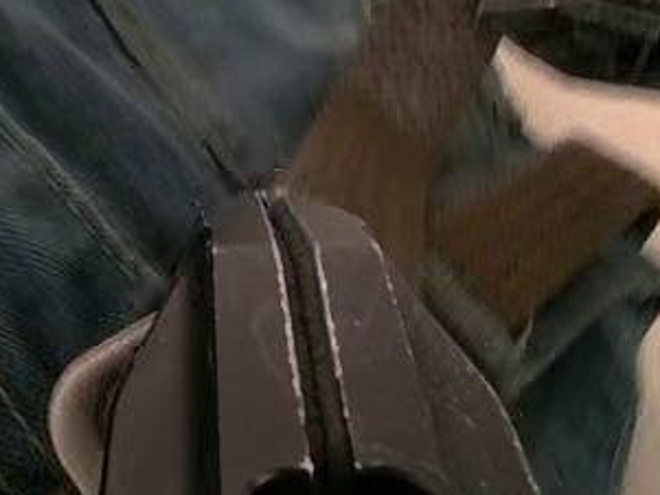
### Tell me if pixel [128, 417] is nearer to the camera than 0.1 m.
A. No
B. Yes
B.

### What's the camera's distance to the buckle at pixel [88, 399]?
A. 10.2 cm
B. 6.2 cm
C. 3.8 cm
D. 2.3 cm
A.

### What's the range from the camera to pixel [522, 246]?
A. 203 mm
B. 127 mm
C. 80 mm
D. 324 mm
A.

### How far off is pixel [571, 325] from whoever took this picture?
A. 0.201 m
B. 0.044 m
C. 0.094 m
A.

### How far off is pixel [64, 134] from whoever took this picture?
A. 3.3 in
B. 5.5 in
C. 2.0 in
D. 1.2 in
B.

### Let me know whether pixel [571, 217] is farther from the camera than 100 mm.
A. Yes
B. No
A.

